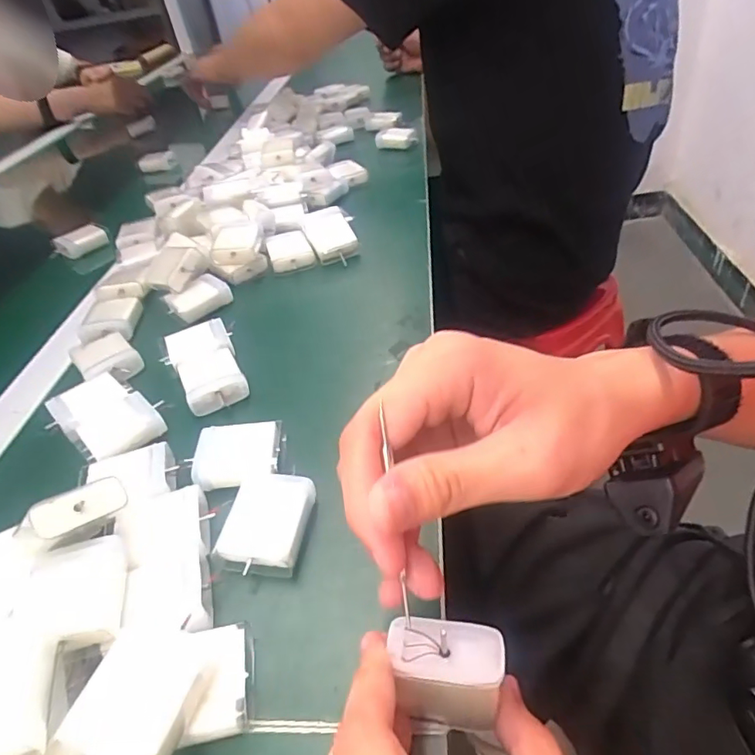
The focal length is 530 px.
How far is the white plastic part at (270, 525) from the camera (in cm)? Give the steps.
Endpoints: (275, 474), (244, 575)
True span ≈ 5.7 cm
Apparent span = √((275 − 244)² + (575 − 474)²) = 106 px
Distance = focal length × true span / apparent span = 530 × 5.7 / 106 = 28.5 cm
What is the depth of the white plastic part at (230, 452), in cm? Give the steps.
Endpoints: (192, 458), (278, 457)
True span ≈ 5.2 cm
Apparent span = √((278 − 192)² + (458 − 457)²) = 86 px
Distance = focal length × true span / apparent span = 530 × 5.2 / 86 = 32.0 cm
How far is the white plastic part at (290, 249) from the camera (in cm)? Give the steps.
Endpoints: (268, 258), (312, 247)
True span ≈ 4.4 cm
Apparent span = √((312 − 268)² + (258 − 247)²) = 45 px
Distance = focal length × true span / apparent span = 530 × 4.4 / 45 = 51.8 cm
